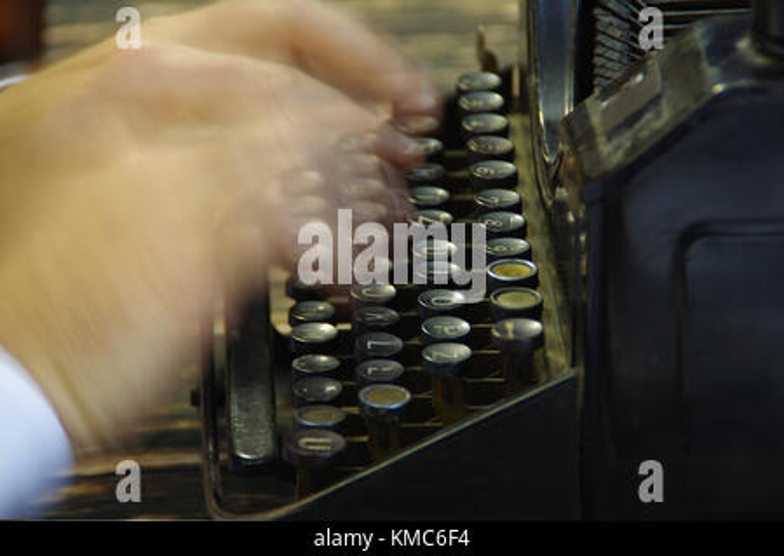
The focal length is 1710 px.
which one closer to camera, the surface at column 164, row 406 or the surface at column 650, row 375?
Answer:
the surface at column 650, row 375
Let me know the depth of the typewriter key near column 446, row 377. [inches]
Answer:
about 18.0 inches
what depth is the typewriter keyboard at
[inches]
Answer:
about 20.2 inches
Tell me the distance from the camera to the surface at column 385, row 241. [inches]
Answer:
about 20.7 inches
How much distance lies between the typewriter keyboard near column 419, row 330 and the surface at column 164, row 406, point to point? [inches]
Answer:
about 3.3 inches
